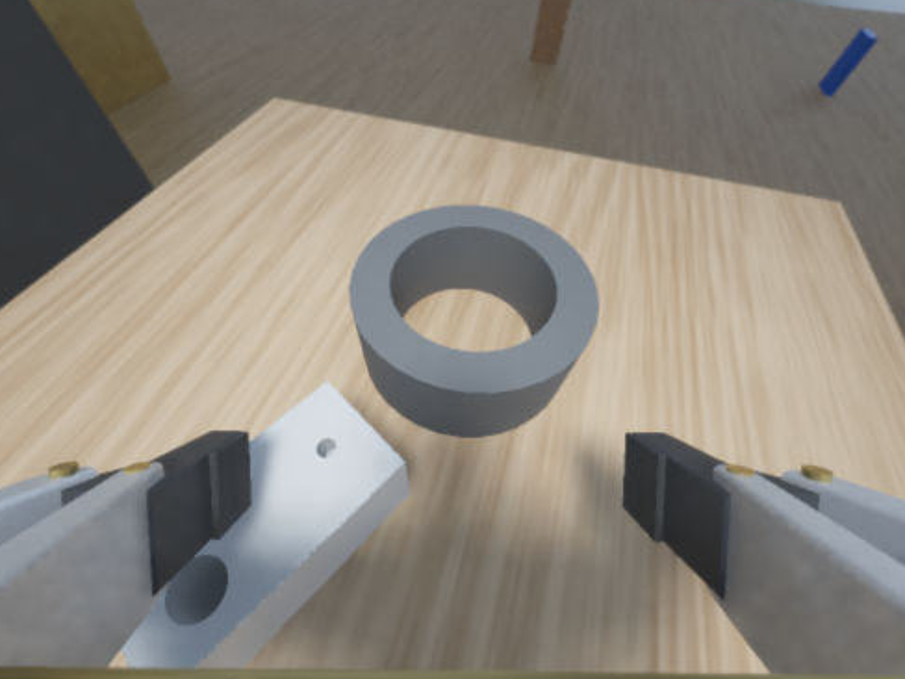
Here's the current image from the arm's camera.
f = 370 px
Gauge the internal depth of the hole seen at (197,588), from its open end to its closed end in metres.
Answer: 0.030
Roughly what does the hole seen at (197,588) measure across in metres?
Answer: 0.016
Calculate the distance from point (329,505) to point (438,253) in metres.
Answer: 0.135
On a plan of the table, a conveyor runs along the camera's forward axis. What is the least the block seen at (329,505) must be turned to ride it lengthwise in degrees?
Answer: 38
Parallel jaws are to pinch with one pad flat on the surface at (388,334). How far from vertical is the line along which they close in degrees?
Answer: 0
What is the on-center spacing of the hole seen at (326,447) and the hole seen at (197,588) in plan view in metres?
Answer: 0.049
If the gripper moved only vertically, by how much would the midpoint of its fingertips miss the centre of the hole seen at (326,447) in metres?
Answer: 0.038
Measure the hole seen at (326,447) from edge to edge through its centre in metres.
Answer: 0.007
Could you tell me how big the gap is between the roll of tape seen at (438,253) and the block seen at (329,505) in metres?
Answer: 0.021
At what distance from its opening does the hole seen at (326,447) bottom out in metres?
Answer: 0.012
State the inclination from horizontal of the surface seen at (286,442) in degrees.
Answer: 0
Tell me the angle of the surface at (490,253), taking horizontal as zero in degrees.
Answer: 90
